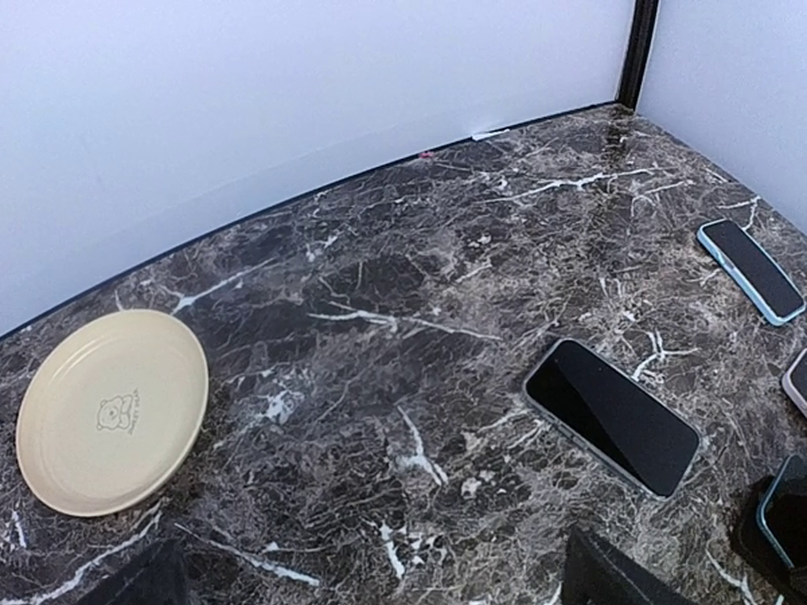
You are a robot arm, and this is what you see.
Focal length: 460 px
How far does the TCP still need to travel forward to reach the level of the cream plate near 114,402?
~24.2 cm

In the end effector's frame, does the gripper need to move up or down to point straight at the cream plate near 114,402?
down

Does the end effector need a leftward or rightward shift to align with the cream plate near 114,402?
left

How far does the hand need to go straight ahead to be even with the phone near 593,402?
~20.9 cm

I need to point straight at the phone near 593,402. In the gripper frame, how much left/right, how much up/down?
right by 17.1 cm, down by 9.9 cm

